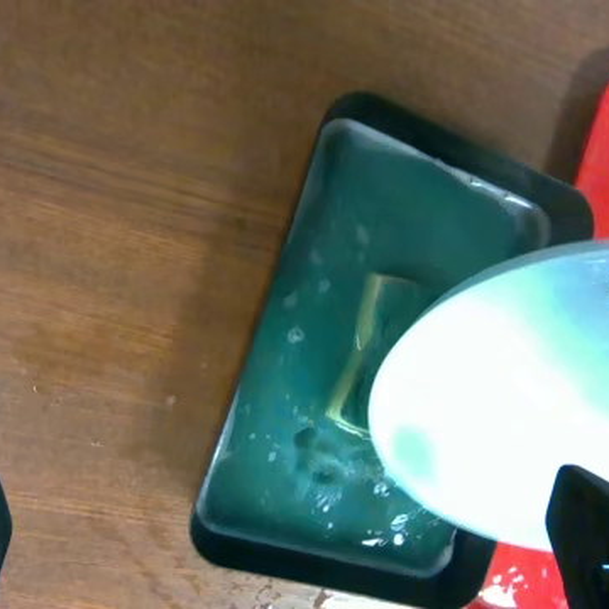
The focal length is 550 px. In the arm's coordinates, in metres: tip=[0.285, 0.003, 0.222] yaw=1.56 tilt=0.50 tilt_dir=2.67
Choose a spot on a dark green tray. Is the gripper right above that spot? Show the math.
Dark green tray: at (298, 442)
Spot straight below the gripper: (183, 357)
Error right in the image ≈ 0.071 m
Error up in the image ≈ -0.053 m
Image right, in the arm's axes = (cos(yaw), sin(yaw)) = (cos(1.56), sin(1.56)) = (0.011, 1.000)
Image up, in the arm's axes = (-sin(yaw), cos(yaw)) = (-1.000, 0.011)
Move = error right × image right + error up × image up = 0.071 × (0.011, 1.000) + (-0.053) × (-1.000, 0.011) = (0.054, 0.070) m
New position = tip + move = (0.285, 0.003) + (0.054, 0.070) = (0.339, 0.073) m
Distance to move = √(0.054² + 0.070²) = 0.088 m
Lined up (within 0.02 m)? 0.088 ≥ 0.02, so no
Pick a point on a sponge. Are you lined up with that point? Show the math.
Sponge: at (366, 345)
Spot straight below the gripper: (183, 357)
Error right in the image ≈ 0.110 m
Error up in the image ≈ 0.007 m
Image right, in the arm's axes = (cos(yaw), sin(yaw)) = (cos(1.56), sin(1.56)) = (0.011, 1.000)
Image up, in the arm's axes = (-sin(yaw), cos(yaw)) = (-1.000, 0.011)
Move = error right × image right + error up × image up = 0.110 × (0.011, 1.000) + 0.007 × (-1.000, 0.011) = (-0.006, 0.110) m
New position = tip + move = (0.285, 0.003) + (-0.006, 0.110) = (0.279, 0.113) m
Distance to move = √((-0.006)² + 0.110²) = 0.110 m
Lined up (within 0.02 m)? 0.110 ≥ 0.02, so no
